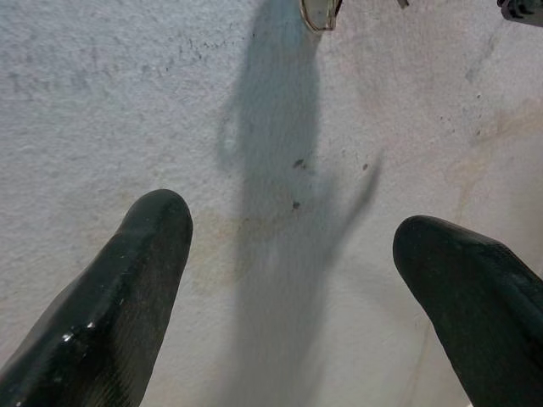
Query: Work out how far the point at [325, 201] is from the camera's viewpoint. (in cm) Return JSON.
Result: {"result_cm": 20.9}
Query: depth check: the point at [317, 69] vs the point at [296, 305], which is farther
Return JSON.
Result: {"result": "point at [296, 305]"}
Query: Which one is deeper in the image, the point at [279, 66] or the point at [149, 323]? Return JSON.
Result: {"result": "point at [279, 66]"}
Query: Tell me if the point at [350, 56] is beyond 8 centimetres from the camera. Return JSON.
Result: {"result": true}
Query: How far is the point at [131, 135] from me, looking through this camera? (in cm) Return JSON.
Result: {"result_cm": 13.4}
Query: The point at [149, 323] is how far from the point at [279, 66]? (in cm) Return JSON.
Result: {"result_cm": 12.1}
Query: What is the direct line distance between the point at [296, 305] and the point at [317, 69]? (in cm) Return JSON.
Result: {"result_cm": 15.9}
